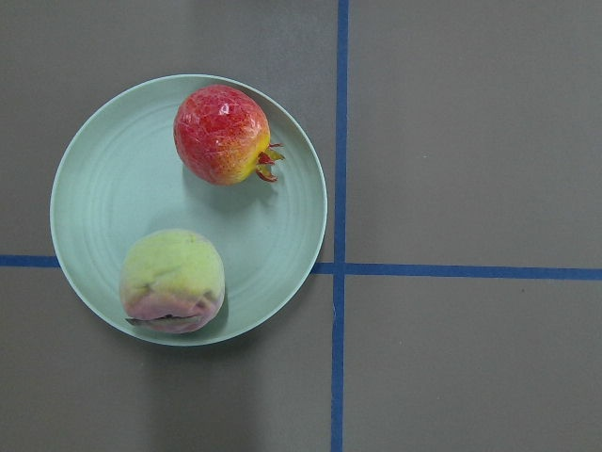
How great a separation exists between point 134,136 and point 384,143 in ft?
0.74

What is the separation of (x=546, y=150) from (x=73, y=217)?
0.43 m

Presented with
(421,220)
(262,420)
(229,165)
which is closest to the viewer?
(229,165)

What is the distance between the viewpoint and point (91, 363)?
0.37 meters

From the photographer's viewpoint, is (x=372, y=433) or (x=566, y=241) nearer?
(x=372, y=433)

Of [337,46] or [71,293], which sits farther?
[337,46]

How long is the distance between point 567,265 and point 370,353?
0.20 m

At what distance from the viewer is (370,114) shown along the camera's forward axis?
0.41m

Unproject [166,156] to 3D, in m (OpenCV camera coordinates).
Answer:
(-0.122, -0.061, 0.391)

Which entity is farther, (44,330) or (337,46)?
(337,46)

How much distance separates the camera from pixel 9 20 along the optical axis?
413mm

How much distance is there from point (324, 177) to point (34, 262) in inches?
10.57

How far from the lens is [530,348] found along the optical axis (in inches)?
15.22

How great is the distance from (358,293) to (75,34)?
362mm

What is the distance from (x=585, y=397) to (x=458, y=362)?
118 millimetres

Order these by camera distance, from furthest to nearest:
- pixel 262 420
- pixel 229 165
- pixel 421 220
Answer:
pixel 421 220, pixel 262 420, pixel 229 165

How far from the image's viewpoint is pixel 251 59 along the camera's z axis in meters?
0.41

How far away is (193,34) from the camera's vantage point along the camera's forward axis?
0.42 m

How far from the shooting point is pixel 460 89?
1.374ft

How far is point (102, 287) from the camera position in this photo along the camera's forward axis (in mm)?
363

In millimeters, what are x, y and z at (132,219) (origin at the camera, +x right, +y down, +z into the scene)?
(-149, -4, 383)

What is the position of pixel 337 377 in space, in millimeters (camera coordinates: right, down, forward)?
(31, 133, 377)

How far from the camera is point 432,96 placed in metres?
0.42
